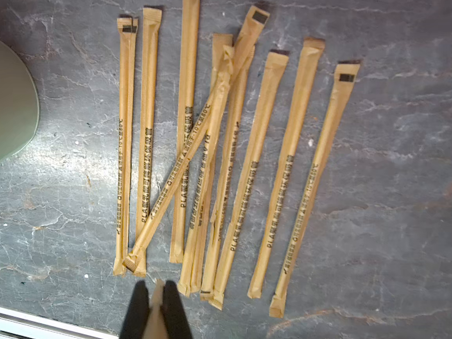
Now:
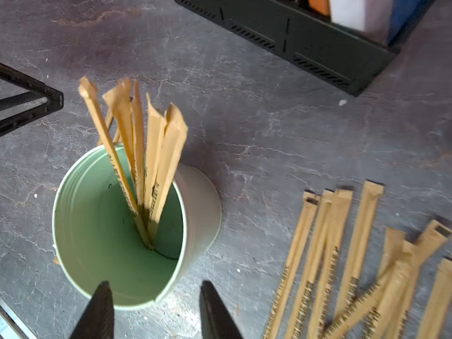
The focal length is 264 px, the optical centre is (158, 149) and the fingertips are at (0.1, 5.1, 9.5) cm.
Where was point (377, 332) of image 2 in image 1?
[209, 153]
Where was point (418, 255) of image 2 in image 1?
[237, 58]
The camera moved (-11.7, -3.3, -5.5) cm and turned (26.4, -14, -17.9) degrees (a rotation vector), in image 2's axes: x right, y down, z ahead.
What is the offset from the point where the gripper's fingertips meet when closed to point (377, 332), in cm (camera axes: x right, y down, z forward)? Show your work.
In image 1: (209, 153)
Lens distortion: small
Corrected for the turn = (209, 153) rotated by (-26.4, 14, 17.9) degrees = (267, 323)
Disparity in x = 267 - 377 = -110 px
Pixels from centre = 267 - 158 = 109 px
Depth = (focal length · move right - pixels from centre · move ahead) / disparity = (264 · (-11.7) - 109 · (-5.5)) / (-110) = (-3088.8 - (-599.5)) / (-110) = -2489.3 / (-110) = 22.6 cm
Right of the camera ≈ 18.8 cm
Down from the camera ≈ 14.7 cm
From the fingertips = (right, down, depth) - fingertips = (18.8, 14.7, 22.6) - (0.1, 5.1, 9.5) = (18.7, 9.6, 13.1) cm
Between the fingers? no
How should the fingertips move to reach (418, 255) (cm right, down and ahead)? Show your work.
In image 1: (237, 58)
Lens distortion: small
Corrected for the turn = (237, 58) rotated by (-26.4, 14, 17.9) degrees = (318, 221)
Disparity in x = 318 - 418 = -100 px
Pixels from centre = 318 - 158 = 160 px
Depth = (focal length · move right - pixels from centre · move ahead) / disparity = (264 · (-11.7) - 160 · (-5.5)) / (-100) = (-3088.8 - (-880)) / (-100) = -2208.8 / (-100) = 22.1 cm
Right of the camera ≈ 21.9 cm
Down from the camera ≈ 8.4 cm
From the fingertips = (right, down, depth) - fingertips = (21.9, 8.4, 22.1) - (0.1, 5.1, 9.5) = (21.8, 3.3, 12.6) cm
Between the fingers? no
